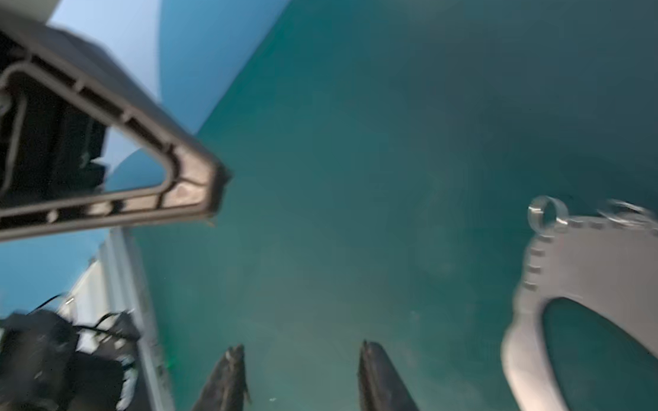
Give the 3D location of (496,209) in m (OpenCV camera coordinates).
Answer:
(0.115, 0.000, 0.293)

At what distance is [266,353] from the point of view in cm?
37.0

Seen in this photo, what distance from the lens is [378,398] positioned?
0.084m

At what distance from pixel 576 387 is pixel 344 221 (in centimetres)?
19.5

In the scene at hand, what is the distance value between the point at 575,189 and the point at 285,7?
545 millimetres

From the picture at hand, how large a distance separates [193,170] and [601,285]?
0.235m

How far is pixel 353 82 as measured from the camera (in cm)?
44.6

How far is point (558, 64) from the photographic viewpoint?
30.4 cm

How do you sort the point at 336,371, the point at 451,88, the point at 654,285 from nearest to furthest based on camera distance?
the point at 654,285
the point at 336,371
the point at 451,88

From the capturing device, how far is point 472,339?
27.1 cm

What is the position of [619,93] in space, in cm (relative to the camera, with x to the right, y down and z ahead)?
(19.0, -7.1, 27.1)

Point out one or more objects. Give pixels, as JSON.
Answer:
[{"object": "keyring", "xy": [563, 218]}]

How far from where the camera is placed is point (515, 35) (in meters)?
0.337

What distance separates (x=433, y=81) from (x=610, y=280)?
0.206 m

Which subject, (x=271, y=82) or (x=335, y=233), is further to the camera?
(x=271, y=82)

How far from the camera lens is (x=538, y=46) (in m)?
0.320

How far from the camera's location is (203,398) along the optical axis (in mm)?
80

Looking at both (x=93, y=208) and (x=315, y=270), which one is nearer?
(x=93, y=208)
